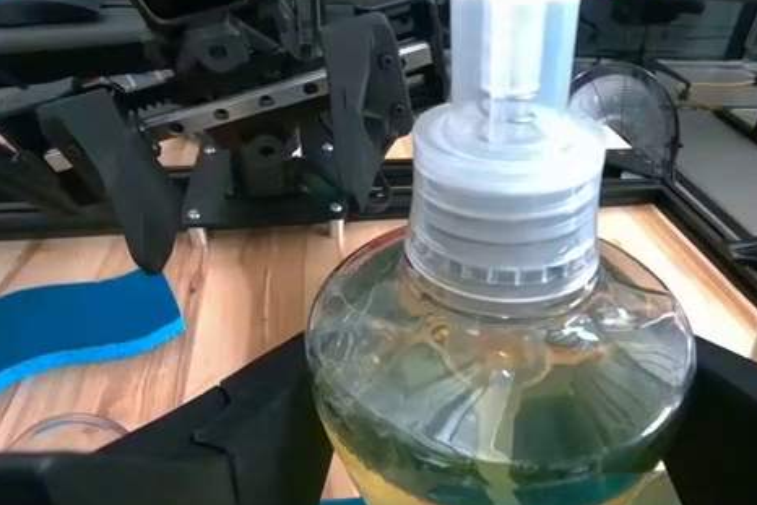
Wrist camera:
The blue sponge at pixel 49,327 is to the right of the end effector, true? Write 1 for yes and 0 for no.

0

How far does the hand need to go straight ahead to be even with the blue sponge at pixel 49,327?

183 millimetres.

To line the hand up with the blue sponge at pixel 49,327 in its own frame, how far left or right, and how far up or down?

Left: 254 millimetres, down: 103 millimetres.

